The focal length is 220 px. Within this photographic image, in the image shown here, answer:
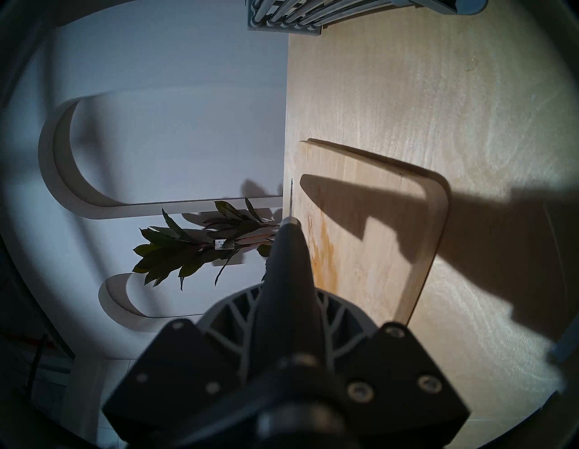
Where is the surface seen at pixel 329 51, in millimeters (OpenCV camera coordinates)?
(48, -194, 224)

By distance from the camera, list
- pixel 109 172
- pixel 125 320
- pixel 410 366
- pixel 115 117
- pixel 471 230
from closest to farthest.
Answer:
pixel 410 366
pixel 471 230
pixel 115 117
pixel 109 172
pixel 125 320

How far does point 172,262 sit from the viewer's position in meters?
1.29

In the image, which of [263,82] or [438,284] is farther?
[263,82]

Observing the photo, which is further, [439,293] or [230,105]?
[230,105]

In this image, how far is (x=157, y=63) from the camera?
1.01 m

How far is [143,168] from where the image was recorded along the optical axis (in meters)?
1.43

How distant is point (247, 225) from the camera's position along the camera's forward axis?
1.50 metres

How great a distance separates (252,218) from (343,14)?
1437mm

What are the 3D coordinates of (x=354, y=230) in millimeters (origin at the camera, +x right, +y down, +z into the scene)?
(56, 5, 180)

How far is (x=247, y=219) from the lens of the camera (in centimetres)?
151.4

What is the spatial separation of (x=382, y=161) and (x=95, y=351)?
3.28m

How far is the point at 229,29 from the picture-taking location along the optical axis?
39.41 inches

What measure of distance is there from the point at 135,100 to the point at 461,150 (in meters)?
1.69

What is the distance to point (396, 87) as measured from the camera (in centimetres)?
13.7

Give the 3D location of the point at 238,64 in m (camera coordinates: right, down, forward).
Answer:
(-0.265, -0.873, 1.103)

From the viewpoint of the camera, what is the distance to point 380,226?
145 mm

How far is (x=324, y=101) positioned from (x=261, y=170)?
1.42m

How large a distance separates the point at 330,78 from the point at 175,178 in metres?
1.55

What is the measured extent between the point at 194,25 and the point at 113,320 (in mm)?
2442

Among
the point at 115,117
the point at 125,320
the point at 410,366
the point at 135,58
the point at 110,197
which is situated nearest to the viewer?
the point at 410,366

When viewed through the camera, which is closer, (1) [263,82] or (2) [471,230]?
(2) [471,230]

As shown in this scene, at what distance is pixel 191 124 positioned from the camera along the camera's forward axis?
136.5 cm
